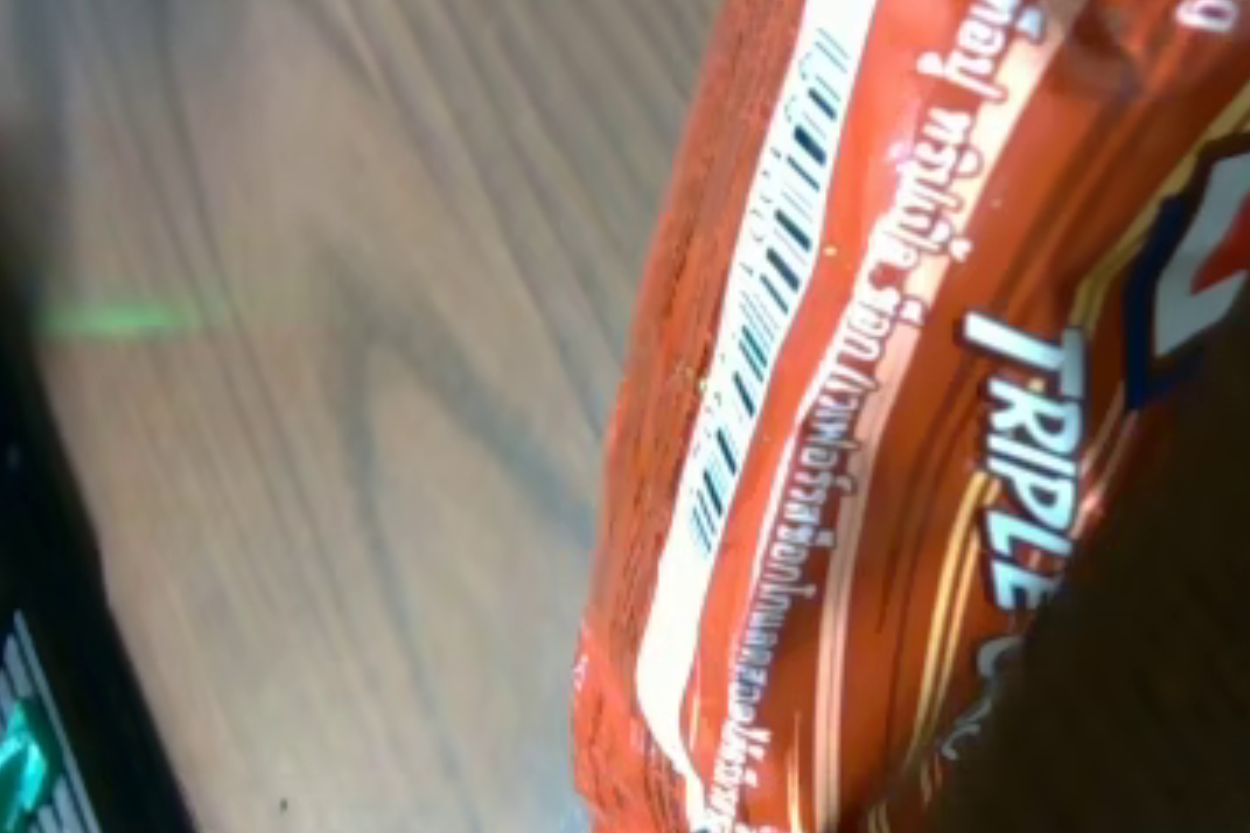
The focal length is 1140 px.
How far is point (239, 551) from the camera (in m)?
0.254
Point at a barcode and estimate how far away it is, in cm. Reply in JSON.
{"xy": [772, 267], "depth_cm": 7.4}
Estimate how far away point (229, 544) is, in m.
0.257
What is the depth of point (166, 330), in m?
0.266
